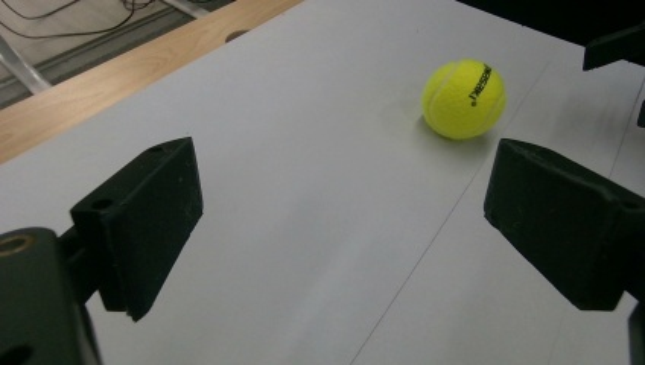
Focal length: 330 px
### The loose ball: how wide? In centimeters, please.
around 6.5 centimeters

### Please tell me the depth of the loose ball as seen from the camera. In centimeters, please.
around 25.7 centimeters

